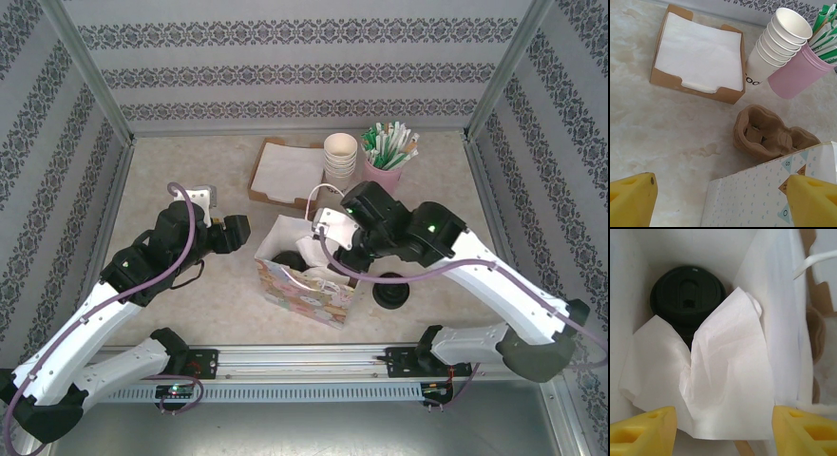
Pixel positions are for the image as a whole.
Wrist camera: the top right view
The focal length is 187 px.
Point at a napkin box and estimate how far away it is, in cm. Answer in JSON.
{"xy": [698, 54], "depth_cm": 43.3}
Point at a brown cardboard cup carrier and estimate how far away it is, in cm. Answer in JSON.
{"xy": [766, 132], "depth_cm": 41.7}
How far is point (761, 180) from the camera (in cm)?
19.5
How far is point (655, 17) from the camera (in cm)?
49.5
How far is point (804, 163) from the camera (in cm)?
15.3
